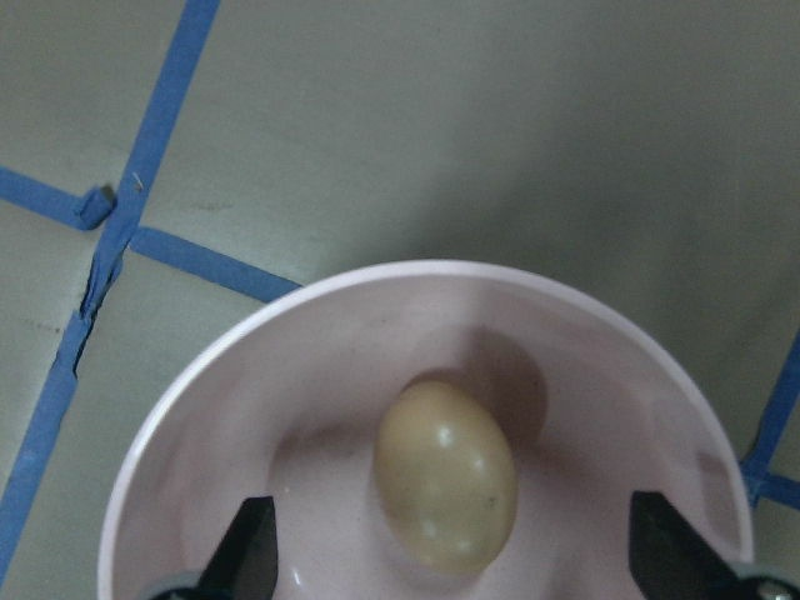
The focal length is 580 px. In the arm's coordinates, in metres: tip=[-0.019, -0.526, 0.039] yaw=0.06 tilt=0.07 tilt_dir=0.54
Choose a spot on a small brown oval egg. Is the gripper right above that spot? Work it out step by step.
Small brown oval egg: at (443, 478)
Going straight down, the gripper lands at: (445, 501)
Error right in the picture ≈ -0.001 m
Error up in the picture ≈ 0.007 m
Picture right, in the arm's axes = (cos(yaw), sin(yaw)) = (cos(0.06), sin(0.06)) = (0.998, 0.060)
Picture up, in the arm's axes = (-sin(yaw), cos(yaw)) = (-0.060, 0.998)
Move = error right * picture right + error up * picture up = -0.001 * (0.998, 0.060) + 0.007 * (-0.060, 0.998) = (-0.001, 0.007) m
New position = tip + move = (-0.019, -0.526) + (-0.001, 0.007) = (-0.020, -0.519) m
Length of the move = sqrt((-0.001)^2 + 0.007^2) = 0.007 m
Lined up (within 0.02 m)? 0.007 < 0.02, so yes
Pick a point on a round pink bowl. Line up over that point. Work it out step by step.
Round pink bowl: at (313, 375)
Going straight down, the gripper lands at: (445, 501)
Error right in the picture ≈ -0.038 m
Error up in the picture ≈ 0.034 m
Picture right, in the arm's axes = (cos(yaw), sin(yaw)) = (cos(0.06), sin(0.06)) = (0.998, 0.060)
Picture up, in the arm's axes = (-sin(yaw), cos(yaw)) = (-0.060, 0.998)
Move = error right * picture right + error up * picture up = -0.038 * (0.998, 0.060) + 0.034 * (-0.060, 0.998) = (-0.040, 0.032) m
New position = tip + move = (-0.019, -0.526) + (-0.040, 0.032) = (-0.059, -0.494) m
Length of the move = sqrt((-0.040)^2 + 0.032^2) = 0.051 m
Lined up already (within 0.02 m)? 0.051 >= 0.02, so no
